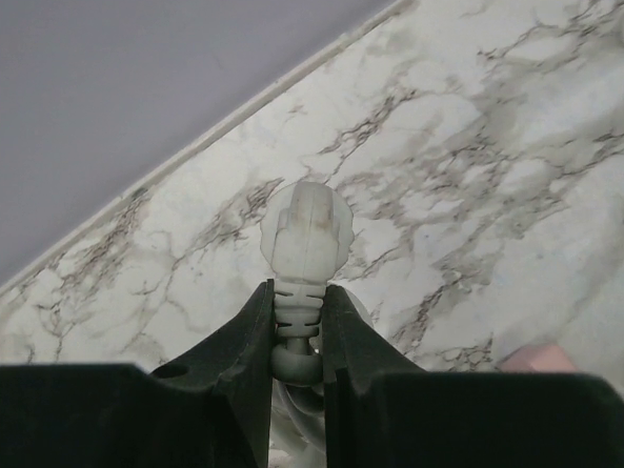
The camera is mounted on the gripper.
sensor-to-pixel 58,72 distance (mm) = 271
pixel 308,280 to pixel 437,428 depth separation (mm) = 93
pixel 247,451 or pixel 266,57 in front = pixel 247,451
distant one of pixel 174,341, pixel 393,373 = pixel 174,341
